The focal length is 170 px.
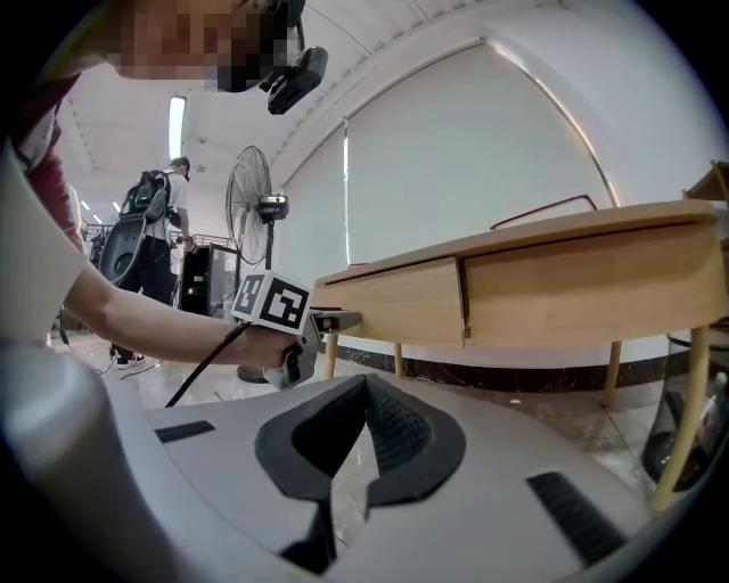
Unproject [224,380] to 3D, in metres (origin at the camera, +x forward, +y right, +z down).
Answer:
(0.709, -0.749, 0.499)

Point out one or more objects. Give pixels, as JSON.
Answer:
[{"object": "person", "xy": [158, 273]}]

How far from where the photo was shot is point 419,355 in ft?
2.526

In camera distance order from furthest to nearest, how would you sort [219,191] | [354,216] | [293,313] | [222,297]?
[219,191]
[222,297]
[354,216]
[293,313]

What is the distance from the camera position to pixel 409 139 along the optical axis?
106.3 cm

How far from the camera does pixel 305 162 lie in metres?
2.198

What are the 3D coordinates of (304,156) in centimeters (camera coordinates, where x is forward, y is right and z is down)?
(216.3, -91.2, -197.1)

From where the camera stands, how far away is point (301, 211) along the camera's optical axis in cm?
210.4

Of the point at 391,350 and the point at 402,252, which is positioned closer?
the point at 391,350

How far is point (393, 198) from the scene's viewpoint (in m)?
1.159

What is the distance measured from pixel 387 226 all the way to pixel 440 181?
1.492 feet

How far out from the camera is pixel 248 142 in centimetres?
194.3

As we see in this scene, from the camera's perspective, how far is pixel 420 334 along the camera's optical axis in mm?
258

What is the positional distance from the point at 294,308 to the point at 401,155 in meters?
1.421

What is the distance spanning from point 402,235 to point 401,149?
2.345 feet

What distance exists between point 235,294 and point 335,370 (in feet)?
5.324

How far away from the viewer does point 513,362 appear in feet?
1.659

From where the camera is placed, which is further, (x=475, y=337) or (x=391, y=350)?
(x=391, y=350)
